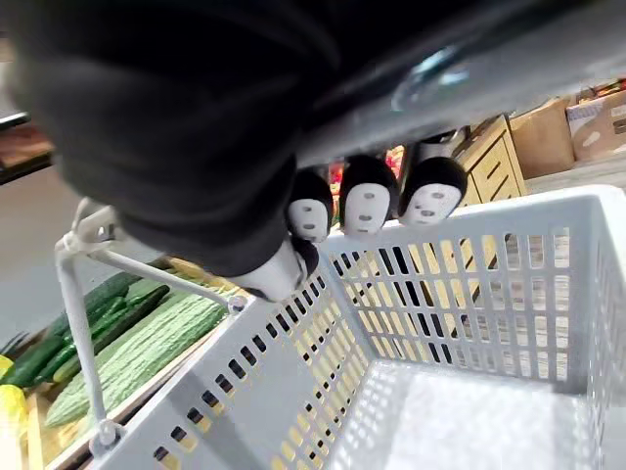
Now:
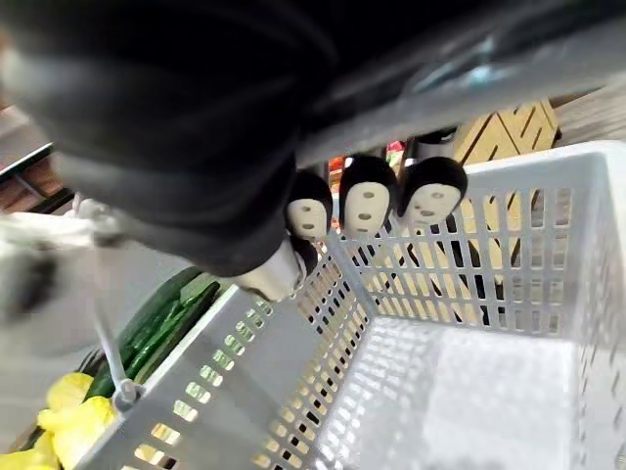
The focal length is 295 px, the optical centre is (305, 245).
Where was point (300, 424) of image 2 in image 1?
out of view
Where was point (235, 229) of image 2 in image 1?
on the gripper
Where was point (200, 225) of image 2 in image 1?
on the gripper
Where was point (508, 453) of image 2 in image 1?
out of view
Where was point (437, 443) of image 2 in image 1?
out of view
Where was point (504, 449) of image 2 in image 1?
out of view
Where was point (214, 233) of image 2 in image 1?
on the gripper
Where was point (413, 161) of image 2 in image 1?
on the gripper
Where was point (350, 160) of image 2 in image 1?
on the gripper
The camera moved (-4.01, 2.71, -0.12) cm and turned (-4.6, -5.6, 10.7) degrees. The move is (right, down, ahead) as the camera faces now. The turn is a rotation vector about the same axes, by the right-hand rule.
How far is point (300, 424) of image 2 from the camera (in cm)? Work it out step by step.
In image 1: out of view, so can't triangulate
Depth ~ 30.0 cm
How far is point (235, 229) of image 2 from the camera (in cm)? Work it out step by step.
In image 1: it moves with the camera, so can't triangulate
Depth ~ 6.8 cm
